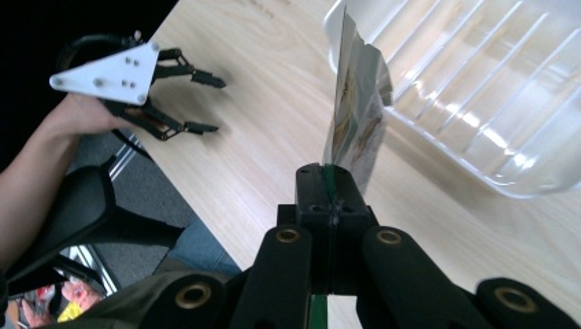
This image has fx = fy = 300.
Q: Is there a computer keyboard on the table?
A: No, there is no keyboard on the table.
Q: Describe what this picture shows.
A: A black gripper holds a thin, shiny packet over a light wooden table beside a clear ribbed plastic container, while a person's hand holds another gripper at the left.
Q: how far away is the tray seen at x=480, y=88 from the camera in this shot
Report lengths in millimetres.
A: 296
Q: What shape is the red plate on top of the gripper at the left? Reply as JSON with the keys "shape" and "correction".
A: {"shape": "roughly triangular", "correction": "The plate is white, not red."}
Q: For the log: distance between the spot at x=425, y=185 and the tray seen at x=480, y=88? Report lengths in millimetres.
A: 111
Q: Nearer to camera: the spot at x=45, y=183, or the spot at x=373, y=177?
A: spot at x=373, y=177
